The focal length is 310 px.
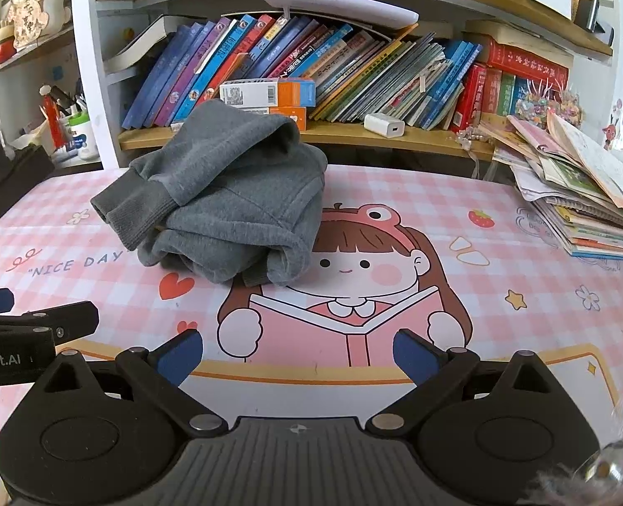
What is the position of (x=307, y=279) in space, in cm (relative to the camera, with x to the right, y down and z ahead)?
(-0.4, 2.3, 27.0)

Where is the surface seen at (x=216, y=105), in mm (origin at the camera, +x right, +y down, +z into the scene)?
(-110, -174, 322)

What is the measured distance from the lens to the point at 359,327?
0.231 meters

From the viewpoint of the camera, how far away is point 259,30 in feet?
1.312

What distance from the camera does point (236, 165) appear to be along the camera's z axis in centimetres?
24.0

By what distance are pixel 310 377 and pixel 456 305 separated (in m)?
0.144

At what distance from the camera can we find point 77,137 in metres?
0.469

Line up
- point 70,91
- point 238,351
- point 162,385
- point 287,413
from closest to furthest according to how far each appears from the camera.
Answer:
1. point 162,385
2. point 287,413
3. point 238,351
4. point 70,91

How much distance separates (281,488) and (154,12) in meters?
0.828

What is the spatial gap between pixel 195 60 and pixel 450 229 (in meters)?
0.477

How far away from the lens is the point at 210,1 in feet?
1.504

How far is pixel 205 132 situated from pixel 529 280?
1.246 ft

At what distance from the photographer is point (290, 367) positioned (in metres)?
0.203

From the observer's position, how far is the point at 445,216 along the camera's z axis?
35.7 centimetres

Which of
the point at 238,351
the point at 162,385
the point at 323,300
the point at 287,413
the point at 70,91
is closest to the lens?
the point at 162,385

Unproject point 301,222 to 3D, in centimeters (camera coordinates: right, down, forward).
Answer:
(-0.8, -2.5, 24.6)

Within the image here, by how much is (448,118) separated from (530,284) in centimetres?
36.2

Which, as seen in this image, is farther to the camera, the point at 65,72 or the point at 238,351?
the point at 65,72

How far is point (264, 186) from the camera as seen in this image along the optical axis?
0.783 feet

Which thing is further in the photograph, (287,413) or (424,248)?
(424,248)

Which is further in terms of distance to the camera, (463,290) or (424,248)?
(424,248)

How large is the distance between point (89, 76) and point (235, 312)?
46.5 centimetres

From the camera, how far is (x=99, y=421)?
4.3 cm
